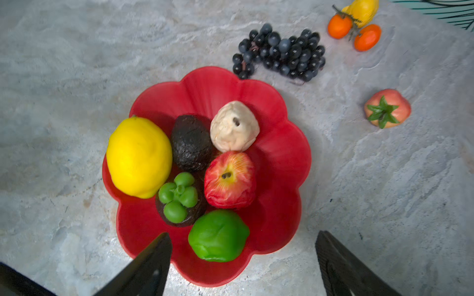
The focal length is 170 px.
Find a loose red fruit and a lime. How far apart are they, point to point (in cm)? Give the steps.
Loose red fruit: pixel (387, 107), depth ≈ 25.3 cm
Lime: pixel (218, 235), depth ≈ 17.2 cm
Difference in the image plane ≈ 28.4 cm
Depth difference = 25.3 - 17.2 = 8.1 cm
Total distance = √(difference in the image plane² + depth difference²) = √(28.4² + 8.1²) = 29.5 cm
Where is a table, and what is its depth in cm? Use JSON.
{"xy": [76, 64], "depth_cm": 29.9}
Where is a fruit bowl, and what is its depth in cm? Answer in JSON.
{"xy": [282, 153], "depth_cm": 24.4}
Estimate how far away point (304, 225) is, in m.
0.243
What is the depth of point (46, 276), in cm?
21.1
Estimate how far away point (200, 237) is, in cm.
17.6
